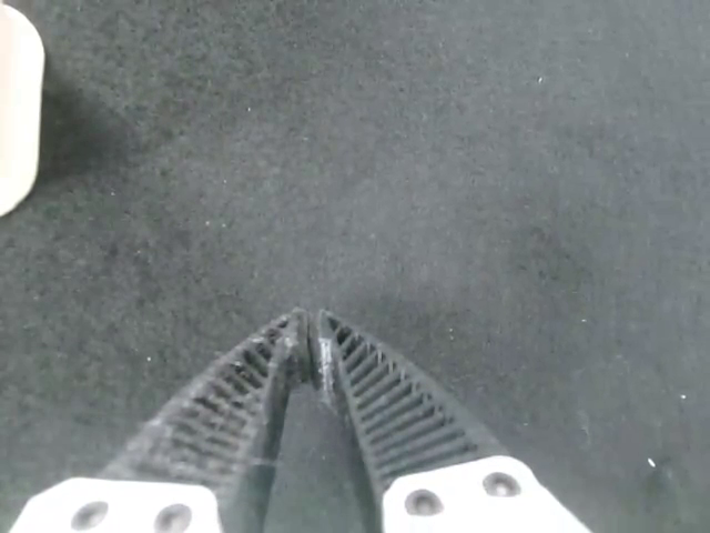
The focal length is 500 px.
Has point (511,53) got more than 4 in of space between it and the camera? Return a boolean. True
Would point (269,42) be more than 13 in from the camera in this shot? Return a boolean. False
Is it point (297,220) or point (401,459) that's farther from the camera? I'd go with point (297,220).
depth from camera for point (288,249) It's about 6 in away.
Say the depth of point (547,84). It's 8 in away.
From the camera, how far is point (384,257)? Estimated at 7 in.
